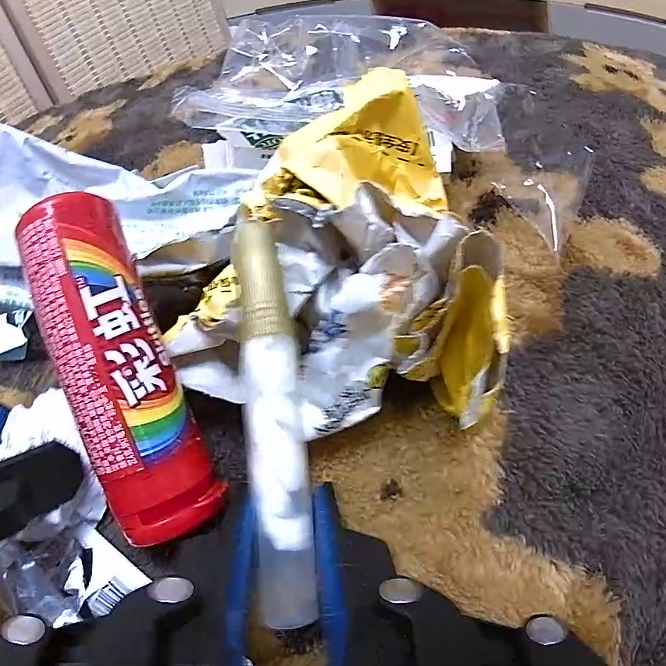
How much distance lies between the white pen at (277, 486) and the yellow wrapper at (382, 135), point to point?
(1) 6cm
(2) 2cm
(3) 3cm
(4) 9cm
4
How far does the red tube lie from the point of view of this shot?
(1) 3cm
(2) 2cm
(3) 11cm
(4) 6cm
3
